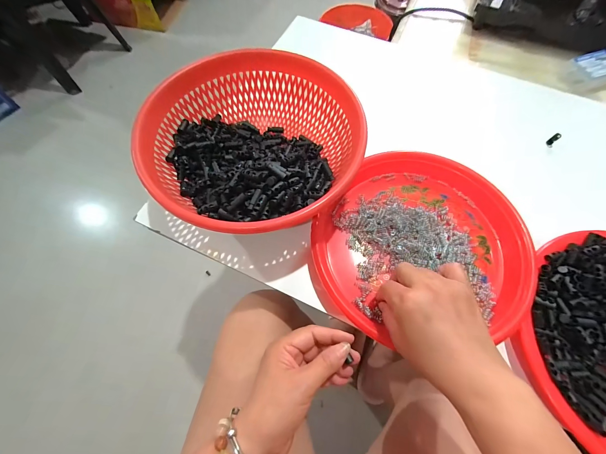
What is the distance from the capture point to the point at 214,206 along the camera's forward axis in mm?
299

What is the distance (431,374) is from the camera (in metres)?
0.217

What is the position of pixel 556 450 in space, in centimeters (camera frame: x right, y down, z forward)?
(16.7, 14.8, 18.0)

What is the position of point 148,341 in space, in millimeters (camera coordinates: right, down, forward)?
(-423, 314, 749)

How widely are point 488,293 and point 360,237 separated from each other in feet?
0.522

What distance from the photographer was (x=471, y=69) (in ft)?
1.747

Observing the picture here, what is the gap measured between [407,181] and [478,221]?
0.106 m

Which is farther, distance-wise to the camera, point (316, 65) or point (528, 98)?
point (528, 98)

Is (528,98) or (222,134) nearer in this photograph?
(222,134)

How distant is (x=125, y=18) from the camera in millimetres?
1247

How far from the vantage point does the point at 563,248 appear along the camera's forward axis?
0.326 metres

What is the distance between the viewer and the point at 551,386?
266 millimetres

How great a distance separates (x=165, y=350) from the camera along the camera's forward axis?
0.775 m

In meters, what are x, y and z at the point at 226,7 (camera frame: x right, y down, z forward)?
(-0.530, -1.520, 1.889)

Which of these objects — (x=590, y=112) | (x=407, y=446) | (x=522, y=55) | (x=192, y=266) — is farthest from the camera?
(x=192, y=266)

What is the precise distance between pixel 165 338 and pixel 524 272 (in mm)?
838

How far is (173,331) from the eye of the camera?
78.9 cm

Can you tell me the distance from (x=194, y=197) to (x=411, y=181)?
0.293 meters

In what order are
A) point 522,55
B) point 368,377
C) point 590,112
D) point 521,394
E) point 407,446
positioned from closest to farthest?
point 521,394, point 407,446, point 590,112, point 522,55, point 368,377

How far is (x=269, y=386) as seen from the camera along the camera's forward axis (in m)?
0.231

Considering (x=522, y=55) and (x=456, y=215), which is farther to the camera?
(x=522, y=55)

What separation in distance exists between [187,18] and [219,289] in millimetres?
1763

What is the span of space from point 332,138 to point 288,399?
310 millimetres
